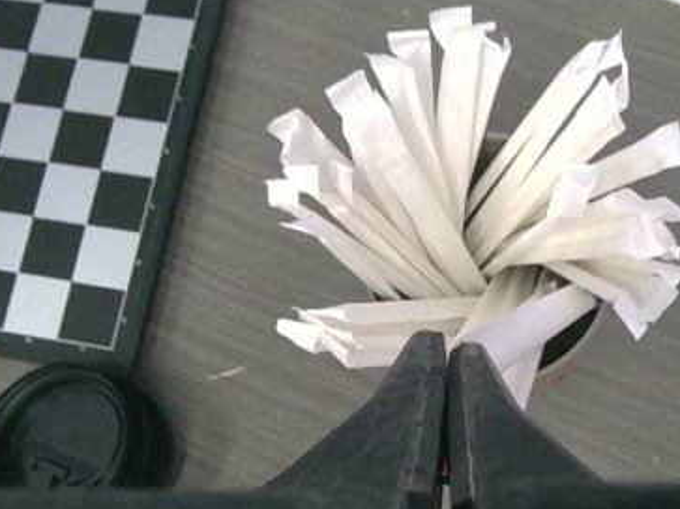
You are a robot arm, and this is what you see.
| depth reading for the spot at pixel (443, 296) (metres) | 0.30 |
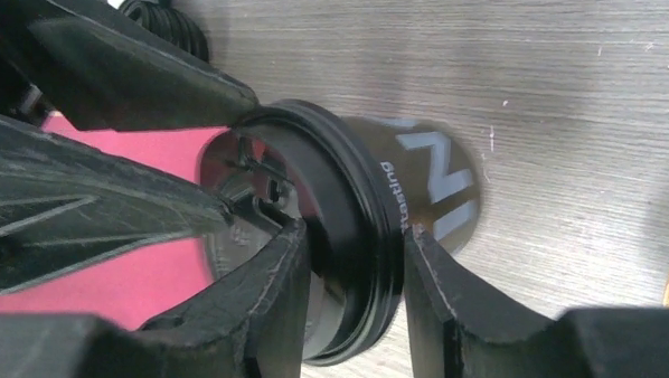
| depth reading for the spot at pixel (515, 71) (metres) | 0.30 |
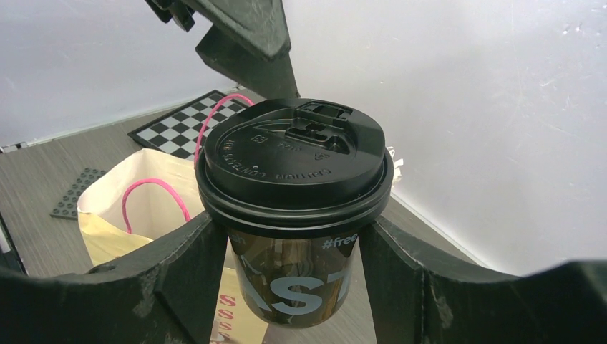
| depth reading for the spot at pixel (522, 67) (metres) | 0.54 |
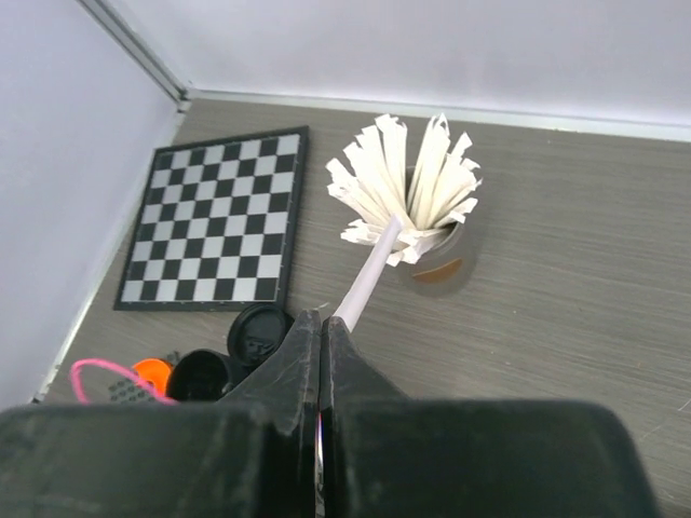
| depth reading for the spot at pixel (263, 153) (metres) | 0.78 |
